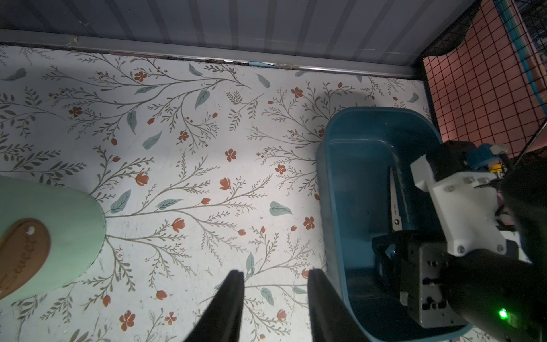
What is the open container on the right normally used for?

It is normally used for holding or storing things.

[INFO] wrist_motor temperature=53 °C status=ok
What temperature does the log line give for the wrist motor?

The log line gives a wrist motor temperature of 53 °C.

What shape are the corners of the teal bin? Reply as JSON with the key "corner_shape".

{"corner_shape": "rounded"}

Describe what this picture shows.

A white surface with a floral pattern has a teal bin on the right with black and white robot hardware over it, a pale green object at the left edge, and two dark gripper fingers at the bottom.

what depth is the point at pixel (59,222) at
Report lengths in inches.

~6.9 in

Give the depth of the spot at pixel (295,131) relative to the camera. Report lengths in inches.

~11.6 in

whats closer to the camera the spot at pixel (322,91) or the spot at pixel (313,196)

the spot at pixel (313,196)

